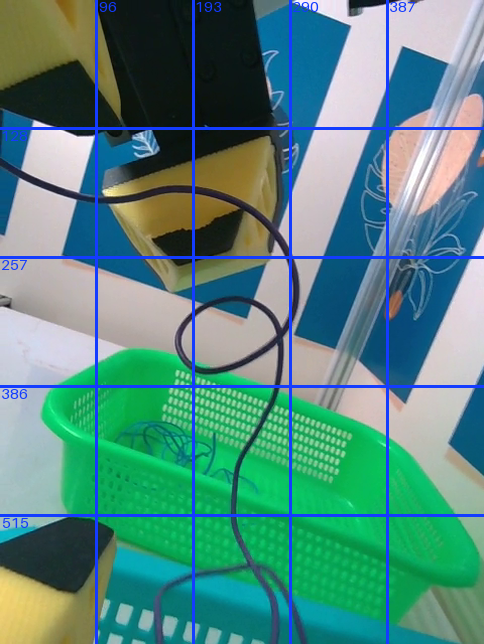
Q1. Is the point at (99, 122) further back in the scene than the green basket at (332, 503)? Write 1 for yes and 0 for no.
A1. 0

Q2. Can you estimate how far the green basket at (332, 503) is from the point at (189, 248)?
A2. 47.2 cm

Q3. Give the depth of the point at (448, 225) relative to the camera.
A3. 65.1 cm

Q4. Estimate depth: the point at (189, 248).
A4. 9.6 cm

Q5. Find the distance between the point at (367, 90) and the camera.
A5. 78.5 cm

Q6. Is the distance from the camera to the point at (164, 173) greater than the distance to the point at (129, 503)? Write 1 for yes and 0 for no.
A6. 0

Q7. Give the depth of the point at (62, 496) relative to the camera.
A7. 33.6 cm

